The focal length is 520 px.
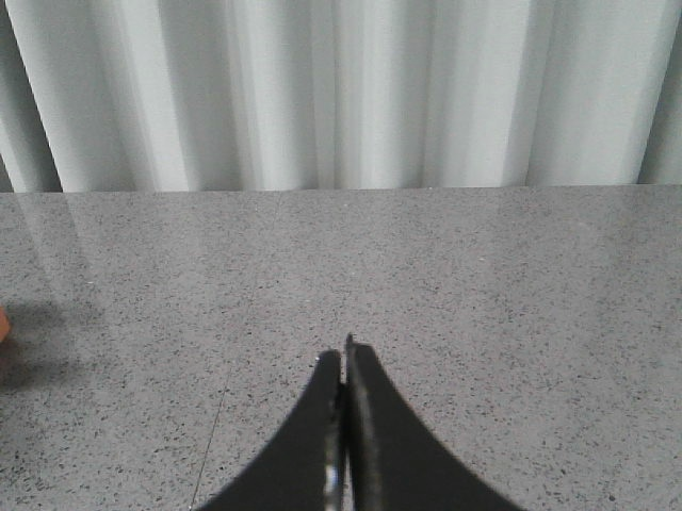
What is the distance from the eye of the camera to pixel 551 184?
69.5cm

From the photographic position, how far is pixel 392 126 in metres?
0.63

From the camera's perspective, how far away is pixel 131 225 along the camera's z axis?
0.59 m

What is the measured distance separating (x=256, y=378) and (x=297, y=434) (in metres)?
0.32

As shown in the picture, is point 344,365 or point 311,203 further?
point 311,203

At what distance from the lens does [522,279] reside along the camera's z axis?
48.4 centimetres

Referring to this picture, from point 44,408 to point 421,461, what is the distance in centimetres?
37.1

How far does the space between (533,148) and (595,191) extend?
0.09 meters

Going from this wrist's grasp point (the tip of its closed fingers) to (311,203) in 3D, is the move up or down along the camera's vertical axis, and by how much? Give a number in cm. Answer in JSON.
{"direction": "up", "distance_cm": 7.9}

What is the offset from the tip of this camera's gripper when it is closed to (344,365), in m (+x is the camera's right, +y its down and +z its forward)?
(0.001, 0.032, 0.157)

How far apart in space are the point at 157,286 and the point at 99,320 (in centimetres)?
5.9

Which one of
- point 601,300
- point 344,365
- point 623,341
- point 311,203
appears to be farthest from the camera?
point 311,203

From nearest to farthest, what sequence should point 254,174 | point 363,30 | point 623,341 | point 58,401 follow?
point 58,401 < point 623,341 < point 363,30 < point 254,174

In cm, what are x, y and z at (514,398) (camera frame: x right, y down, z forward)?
(12.1, 10.6, 36.1)

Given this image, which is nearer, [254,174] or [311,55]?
[311,55]

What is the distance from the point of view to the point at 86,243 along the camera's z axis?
0.56 meters

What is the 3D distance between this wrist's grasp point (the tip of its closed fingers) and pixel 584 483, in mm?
258

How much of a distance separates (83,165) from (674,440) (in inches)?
26.07

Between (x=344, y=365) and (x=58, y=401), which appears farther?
(x=58, y=401)

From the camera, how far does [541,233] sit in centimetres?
55.4

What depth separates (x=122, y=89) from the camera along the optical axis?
631 mm

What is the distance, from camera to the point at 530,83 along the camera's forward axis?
613 mm

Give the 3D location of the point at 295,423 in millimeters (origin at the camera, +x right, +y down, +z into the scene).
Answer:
(-7, 28, 83)

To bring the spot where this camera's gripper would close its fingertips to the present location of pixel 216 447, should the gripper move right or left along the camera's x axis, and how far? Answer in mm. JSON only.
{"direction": "left", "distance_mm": 79}

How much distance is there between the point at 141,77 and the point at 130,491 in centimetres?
46.2

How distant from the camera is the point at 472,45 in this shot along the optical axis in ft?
1.95

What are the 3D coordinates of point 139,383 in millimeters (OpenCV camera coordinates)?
(-143, 102, 381)
